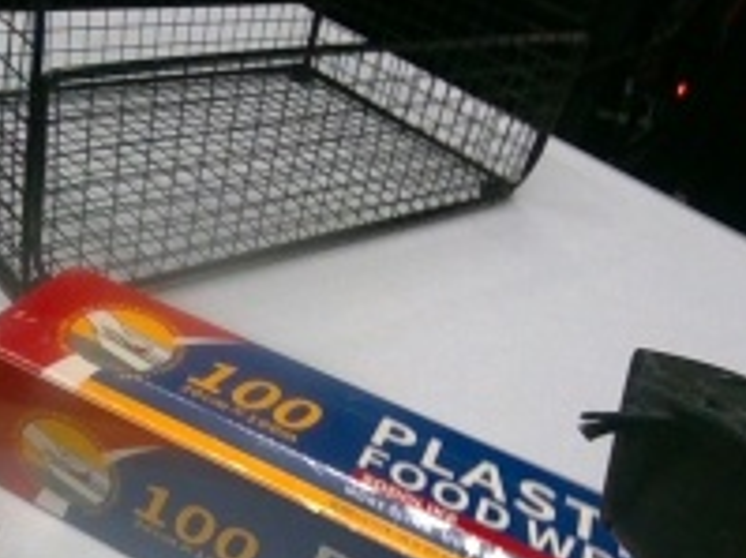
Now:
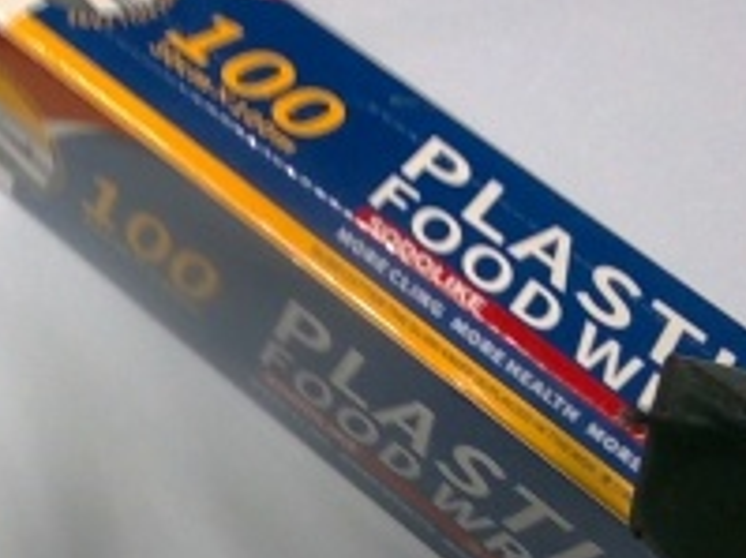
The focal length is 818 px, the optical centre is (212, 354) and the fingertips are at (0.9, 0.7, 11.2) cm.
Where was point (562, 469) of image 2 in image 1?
out of view
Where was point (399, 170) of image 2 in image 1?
[370, 441]
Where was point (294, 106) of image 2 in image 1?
[287, 411]
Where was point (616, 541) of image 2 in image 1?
out of view
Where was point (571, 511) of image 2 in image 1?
out of view
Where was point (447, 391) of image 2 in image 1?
out of view
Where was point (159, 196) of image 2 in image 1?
[203, 489]
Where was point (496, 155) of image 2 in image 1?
[428, 422]
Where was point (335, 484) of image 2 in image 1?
out of view
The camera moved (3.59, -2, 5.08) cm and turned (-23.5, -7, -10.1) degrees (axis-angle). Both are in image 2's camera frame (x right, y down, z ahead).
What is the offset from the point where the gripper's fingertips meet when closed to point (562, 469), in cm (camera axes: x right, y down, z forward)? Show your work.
In image 1: out of view, so can't triangulate
Depth ≈ 13.5 cm
Right of the camera = (x - centre x) × depth / focal length = (562 - 212) × 13.5 / 818 = 5.8 cm
Down from the camera = (y - centre y) × depth / focal length = (469 - 354) × 13.5 / 818 = 1.9 cm
Offset = (right, down, depth) - fingertips = (5.8, 1.9, 13.5) - (0.9, 0.7, 11.2) = (4.9, 1.2, 2.3) cm
Is that point where the fingertips would close? no
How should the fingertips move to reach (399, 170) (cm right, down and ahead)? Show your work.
In image 1: (370, 441)
Lens distortion: small
With the camera's turn undone = (370, 441) rotated by (23.5, 7, 10.1) degrees = (497, 134)
Shift in x = 497 - 399 = 98 px
Pixels from centre = 497 - 212 = 285 px
Depth = (focal length × move right - pixels from centre × move ahead) / shift = (818 × 3.59 - 285 × 5.08) / 98 = (2936.62 - 1447.8) / 98 = 1488.82 / 98 = 15.2 cm
Right of the camera = (x - centre x) × depth / focal length = (399 - 212) × 15.2 / 818 = 3.5 cm
Down from the camera = (y - centre y) × depth / focal length = (170 - 354) × 15.2 / 818 = -3.4 cm
Offset = (right, down, depth) - fingertips = (3.5, -3.4, 15.2) - (0.9, 0.7, 11.2) = (2.6, -4.1, 4.0) cm
Is that point where the fingertips would close? no
